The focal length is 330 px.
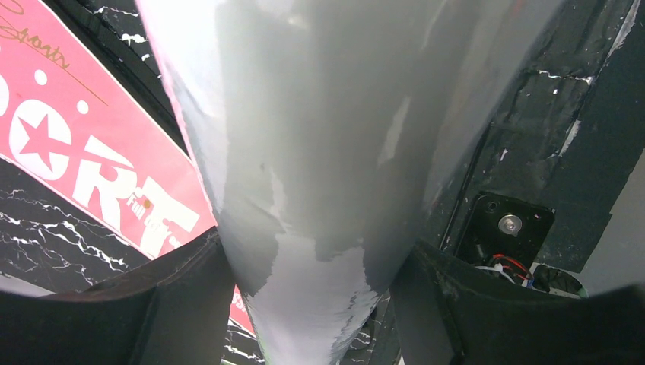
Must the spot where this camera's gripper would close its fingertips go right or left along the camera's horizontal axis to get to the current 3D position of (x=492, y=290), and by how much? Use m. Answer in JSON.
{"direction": "right", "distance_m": 0.040}

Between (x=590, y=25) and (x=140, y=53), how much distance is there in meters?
0.42

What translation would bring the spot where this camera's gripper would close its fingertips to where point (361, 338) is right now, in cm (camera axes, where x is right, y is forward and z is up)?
(5.8, 25.5, -17.0)

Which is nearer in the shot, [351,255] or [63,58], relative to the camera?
[351,255]

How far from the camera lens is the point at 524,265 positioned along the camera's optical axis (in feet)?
1.05

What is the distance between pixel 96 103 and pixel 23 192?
0.23 metres

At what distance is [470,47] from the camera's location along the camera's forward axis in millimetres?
47

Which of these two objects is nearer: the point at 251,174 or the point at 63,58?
the point at 251,174

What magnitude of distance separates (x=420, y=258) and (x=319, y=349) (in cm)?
7.1

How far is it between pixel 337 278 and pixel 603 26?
0.31m

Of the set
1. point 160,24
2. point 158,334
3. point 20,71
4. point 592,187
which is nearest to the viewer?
point 160,24

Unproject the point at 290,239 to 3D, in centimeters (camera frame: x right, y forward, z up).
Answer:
(-0.5, 7.2, -1.2)

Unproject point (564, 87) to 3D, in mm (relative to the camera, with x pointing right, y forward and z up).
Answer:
(207, 271, 83)

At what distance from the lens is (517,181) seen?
30.4cm

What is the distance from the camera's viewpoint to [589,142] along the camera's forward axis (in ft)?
0.91

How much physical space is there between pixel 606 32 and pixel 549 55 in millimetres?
38

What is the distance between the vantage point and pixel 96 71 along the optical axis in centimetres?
36.7

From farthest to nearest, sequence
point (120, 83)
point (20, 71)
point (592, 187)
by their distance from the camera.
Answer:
1. point (20, 71)
2. point (120, 83)
3. point (592, 187)

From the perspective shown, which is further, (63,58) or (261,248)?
(63,58)

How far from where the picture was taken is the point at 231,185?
66 millimetres

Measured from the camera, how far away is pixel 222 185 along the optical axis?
6.8 centimetres

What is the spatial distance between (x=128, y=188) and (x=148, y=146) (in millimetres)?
67

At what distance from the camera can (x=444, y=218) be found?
33.6cm

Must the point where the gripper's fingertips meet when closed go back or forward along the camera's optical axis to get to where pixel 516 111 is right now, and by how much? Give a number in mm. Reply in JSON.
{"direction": "forward", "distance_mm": 138}

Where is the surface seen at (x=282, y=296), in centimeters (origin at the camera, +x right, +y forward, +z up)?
(-1.0, 9.7, -3.2)

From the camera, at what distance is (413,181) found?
63 millimetres

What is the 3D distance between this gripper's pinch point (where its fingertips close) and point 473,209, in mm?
230
